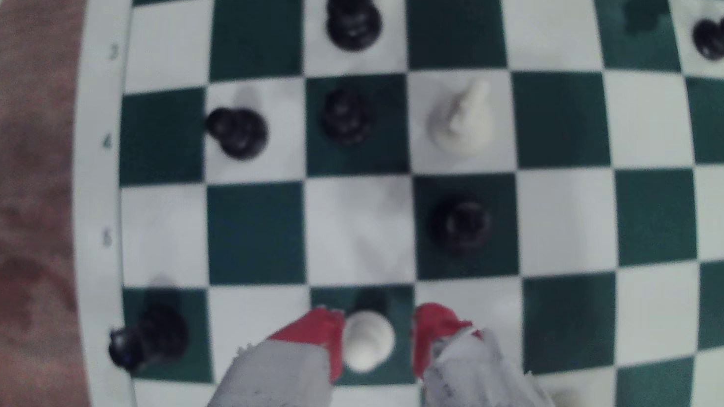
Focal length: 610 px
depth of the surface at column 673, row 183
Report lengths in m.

~0.197 m

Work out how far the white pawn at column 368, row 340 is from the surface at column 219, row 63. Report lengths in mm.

~111 mm

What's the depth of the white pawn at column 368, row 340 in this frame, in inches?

~7.5 in

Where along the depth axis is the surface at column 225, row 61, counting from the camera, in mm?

~212 mm

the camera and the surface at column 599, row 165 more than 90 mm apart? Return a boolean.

True

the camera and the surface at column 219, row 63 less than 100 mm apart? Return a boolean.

False

